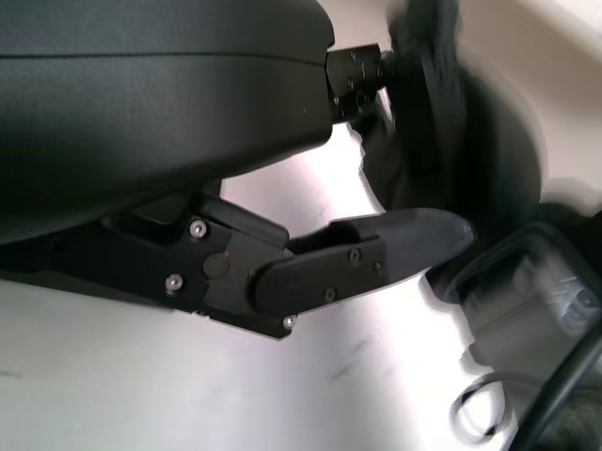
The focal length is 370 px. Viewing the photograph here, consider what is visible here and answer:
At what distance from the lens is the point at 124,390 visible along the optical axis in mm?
154

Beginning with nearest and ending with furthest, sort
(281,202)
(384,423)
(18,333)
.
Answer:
(18,333) → (384,423) → (281,202)

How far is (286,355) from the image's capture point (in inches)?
8.14

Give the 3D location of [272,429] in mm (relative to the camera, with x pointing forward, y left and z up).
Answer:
(177, 13, -100)

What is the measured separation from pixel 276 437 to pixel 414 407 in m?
0.102

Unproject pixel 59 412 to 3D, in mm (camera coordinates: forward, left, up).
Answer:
(139, 91, -73)

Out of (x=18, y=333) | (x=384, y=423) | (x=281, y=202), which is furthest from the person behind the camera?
(x=281, y=202)

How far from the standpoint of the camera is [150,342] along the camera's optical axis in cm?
17.2

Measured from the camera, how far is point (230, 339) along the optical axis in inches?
7.67

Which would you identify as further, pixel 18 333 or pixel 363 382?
pixel 363 382

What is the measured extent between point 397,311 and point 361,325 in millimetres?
44

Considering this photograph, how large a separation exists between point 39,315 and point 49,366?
0.023 m

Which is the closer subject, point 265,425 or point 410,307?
point 265,425

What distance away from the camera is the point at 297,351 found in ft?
0.697

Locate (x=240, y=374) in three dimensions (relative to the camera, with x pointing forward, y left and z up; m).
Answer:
(0.186, 0.030, -0.077)

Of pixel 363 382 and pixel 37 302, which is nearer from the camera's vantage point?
pixel 37 302

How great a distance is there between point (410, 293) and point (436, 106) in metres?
0.199

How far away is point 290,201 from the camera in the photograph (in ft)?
0.969

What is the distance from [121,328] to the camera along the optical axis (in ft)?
0.557

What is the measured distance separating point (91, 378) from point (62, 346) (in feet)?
0.061

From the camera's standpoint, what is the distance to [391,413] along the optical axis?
0.219 m

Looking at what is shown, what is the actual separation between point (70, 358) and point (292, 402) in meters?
0.106

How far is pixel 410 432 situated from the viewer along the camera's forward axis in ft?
0.713
